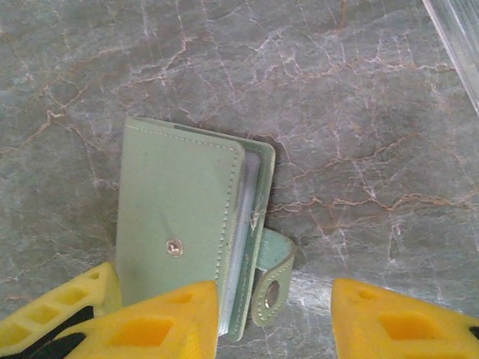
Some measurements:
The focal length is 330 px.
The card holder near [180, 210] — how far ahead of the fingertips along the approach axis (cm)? approximately 5.5 centimeters
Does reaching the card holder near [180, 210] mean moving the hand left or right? left
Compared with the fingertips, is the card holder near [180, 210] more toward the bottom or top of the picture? top
